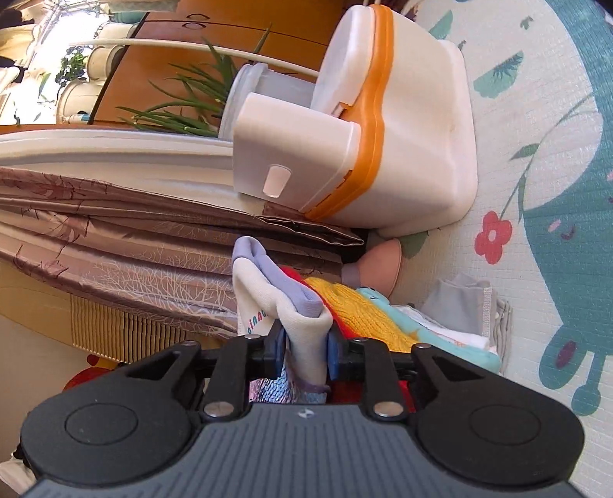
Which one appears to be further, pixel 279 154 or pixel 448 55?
pixel 448 55

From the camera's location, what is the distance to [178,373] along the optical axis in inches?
2.58

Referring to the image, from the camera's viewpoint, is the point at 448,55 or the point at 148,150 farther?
the point at 148,150

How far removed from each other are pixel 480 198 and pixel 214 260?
1.331 ft

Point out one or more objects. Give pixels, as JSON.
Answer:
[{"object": "stacked colourful clothes", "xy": [369, 310]}]

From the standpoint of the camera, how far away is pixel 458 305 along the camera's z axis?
0.275 meters

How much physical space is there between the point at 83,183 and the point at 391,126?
1.519 feet

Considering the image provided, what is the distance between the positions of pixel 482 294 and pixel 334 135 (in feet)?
0.756

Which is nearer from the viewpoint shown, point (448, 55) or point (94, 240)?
point (448, 55)

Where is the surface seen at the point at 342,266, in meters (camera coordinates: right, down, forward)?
(0.064, 0.030, 0.505)

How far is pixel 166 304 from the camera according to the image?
0.409m

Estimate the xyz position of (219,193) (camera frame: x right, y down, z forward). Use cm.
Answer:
(-15.6, -10.0, 49.3)

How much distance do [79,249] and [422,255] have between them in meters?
0.612

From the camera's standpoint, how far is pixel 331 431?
4.9 cm

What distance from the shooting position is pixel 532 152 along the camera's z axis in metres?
0.235

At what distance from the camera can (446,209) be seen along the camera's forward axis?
0.352 m

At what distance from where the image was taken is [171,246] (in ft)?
1.502

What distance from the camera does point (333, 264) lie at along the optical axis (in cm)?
50.0
